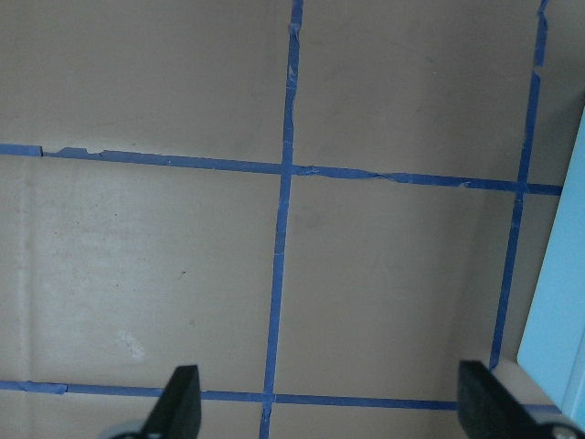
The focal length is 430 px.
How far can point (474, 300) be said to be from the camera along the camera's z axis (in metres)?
0.443

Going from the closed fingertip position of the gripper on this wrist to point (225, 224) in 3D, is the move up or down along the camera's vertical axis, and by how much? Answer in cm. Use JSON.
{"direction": "up", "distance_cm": 5.3}

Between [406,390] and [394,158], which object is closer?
[394,158]

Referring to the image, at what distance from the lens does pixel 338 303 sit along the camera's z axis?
17.20 inches

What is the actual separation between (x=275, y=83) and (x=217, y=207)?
13.1 centimetres

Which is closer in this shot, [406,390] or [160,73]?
[160,73]

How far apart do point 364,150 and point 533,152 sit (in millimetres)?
170

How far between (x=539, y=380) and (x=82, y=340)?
453mm

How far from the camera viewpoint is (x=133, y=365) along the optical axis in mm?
437

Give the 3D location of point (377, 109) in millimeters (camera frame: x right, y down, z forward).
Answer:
(80, -106, 410)

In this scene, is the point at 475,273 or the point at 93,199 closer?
the point at 93,199

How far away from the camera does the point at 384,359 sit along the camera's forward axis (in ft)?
1.470

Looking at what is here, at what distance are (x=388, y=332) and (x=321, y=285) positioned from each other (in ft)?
0.286

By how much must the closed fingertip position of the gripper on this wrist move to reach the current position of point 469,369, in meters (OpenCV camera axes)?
(0.044, -0.009, -0.024)

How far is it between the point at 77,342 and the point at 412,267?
350mm

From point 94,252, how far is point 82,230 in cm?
2.5

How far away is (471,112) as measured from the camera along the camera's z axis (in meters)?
0.415

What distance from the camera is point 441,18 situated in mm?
400

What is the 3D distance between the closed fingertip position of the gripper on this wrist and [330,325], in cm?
28.6

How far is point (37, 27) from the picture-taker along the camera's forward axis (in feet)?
1.266

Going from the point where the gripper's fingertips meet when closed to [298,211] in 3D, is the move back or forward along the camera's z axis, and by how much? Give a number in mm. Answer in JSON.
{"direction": "forward", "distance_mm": 261}

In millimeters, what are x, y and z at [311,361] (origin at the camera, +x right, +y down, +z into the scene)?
(18, 149, 445)

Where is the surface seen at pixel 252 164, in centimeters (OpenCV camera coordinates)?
(-4.0, -5.4, 41.2)

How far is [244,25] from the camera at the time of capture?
15.48 inches

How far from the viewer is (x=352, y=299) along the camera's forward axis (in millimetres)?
437
